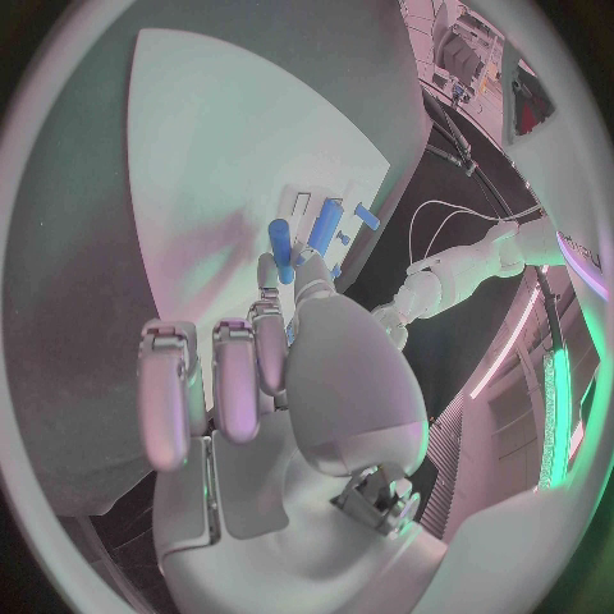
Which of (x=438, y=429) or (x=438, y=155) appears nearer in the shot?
(x=438, y=155)

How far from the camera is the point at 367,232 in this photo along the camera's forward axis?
46.8cm

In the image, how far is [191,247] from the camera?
0.322 ft

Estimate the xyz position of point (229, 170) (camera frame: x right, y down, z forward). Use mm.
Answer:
(-43, -66, 88)

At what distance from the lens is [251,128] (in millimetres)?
80

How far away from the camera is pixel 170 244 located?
0.278ft

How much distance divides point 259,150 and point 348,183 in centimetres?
15.2

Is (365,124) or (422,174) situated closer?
(365,124)

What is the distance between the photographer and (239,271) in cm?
15.2

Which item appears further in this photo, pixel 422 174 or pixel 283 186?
pixel 422 174

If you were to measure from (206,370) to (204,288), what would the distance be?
109 millimetres

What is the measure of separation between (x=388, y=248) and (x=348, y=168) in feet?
2.151

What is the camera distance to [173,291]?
10.3cm

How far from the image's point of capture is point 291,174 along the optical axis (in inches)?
5.04

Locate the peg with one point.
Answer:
[282,250]

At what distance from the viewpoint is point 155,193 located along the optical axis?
0.062 meters

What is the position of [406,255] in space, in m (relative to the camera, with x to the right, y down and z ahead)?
(0.475, -0.187, 0.687)

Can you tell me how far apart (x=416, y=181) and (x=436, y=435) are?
4.336 feet
